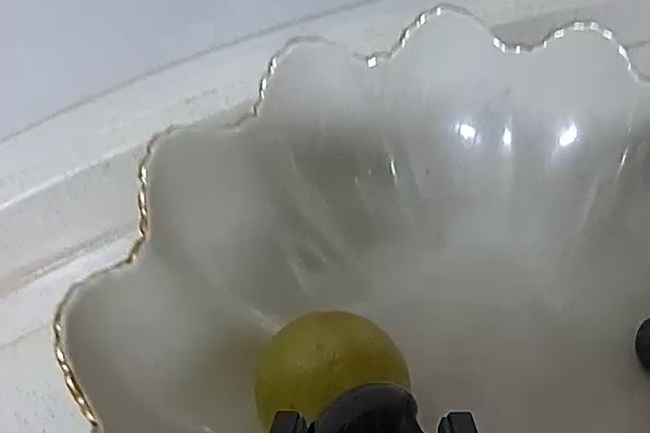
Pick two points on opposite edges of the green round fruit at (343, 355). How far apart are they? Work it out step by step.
True size ≈ 4.3 cm
Edges: (254, 383), (393, 341)
Size in the image = √((393 − 254)² + (383 − 341)²) = 145 px
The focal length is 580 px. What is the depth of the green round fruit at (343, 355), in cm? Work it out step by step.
Distance from the camera = focal length × true size ÷ size in the image = 580 × 4.3 ÷ 145 = 17.2 cm
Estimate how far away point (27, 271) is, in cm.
22.5
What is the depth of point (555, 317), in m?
0.21
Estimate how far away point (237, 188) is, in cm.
19.1
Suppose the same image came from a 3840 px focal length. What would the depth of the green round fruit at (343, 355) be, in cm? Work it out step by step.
Distance from the camera = focal length × true size ÷ size in the image = 3840 × 4.3 ÷ 145 = 113.9 cm
